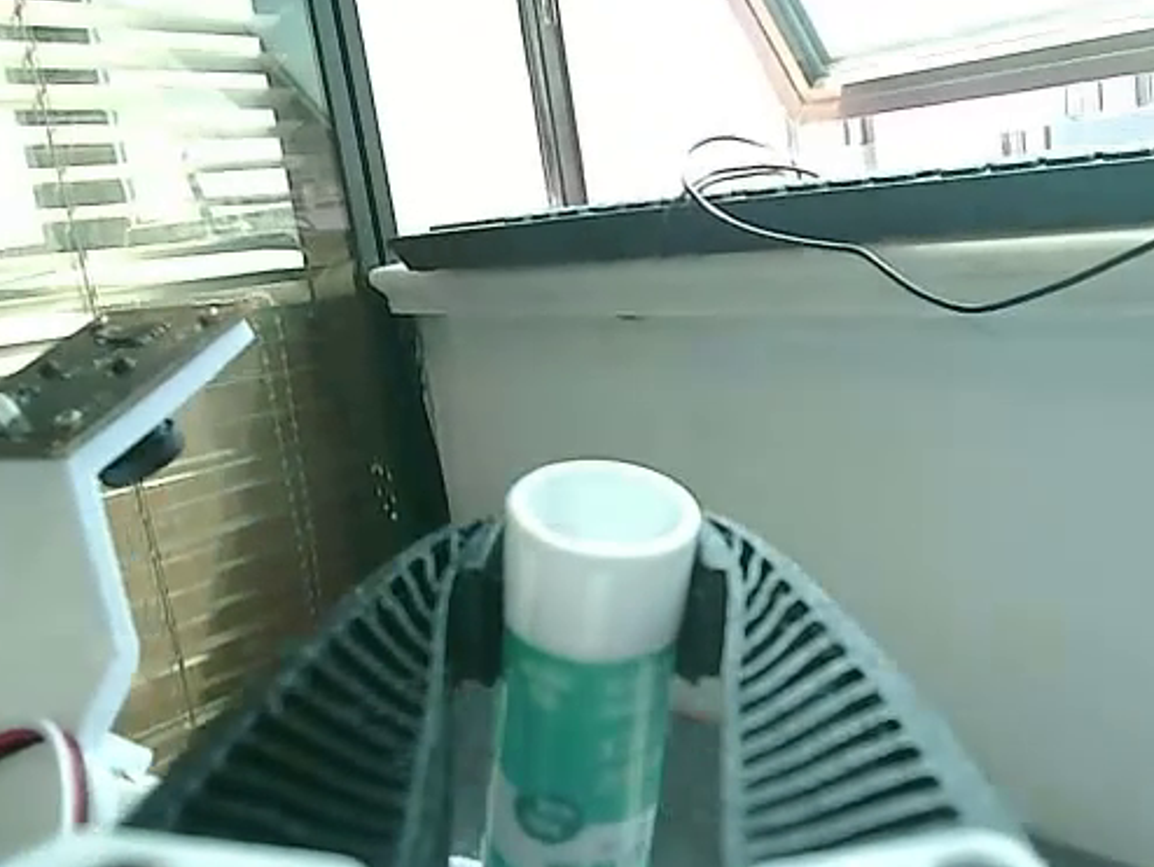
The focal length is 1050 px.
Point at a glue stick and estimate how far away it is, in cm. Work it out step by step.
Location: (582, 713)
Opposite edges: (503, 675), (669, 685)
Size in the image = sqrt((669 - 503)^2 + (685 - 675)^2) = 166 px
Real size ≈ 1.8 cm
Distance from the camera = focal length * real size / size in the image = 1050 * 1.8 / 166 = 11.4 cm
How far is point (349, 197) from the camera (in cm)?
62.6
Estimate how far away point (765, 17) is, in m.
0.817
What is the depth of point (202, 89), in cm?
58.7
